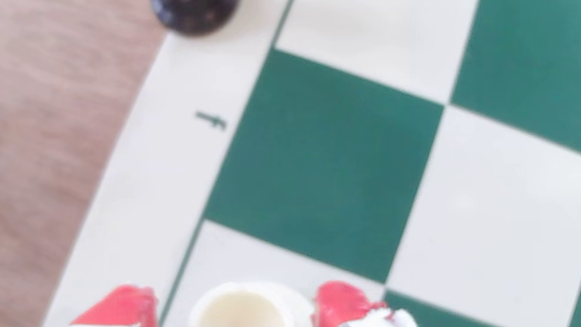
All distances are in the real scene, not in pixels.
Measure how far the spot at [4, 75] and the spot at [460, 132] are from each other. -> Approximately 9.6 centimeters.
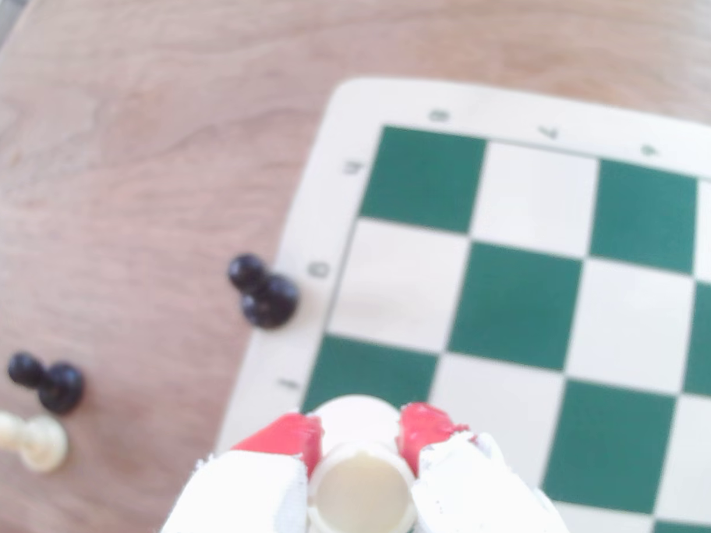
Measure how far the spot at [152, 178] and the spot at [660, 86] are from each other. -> Approximately 18.7 centimeters.
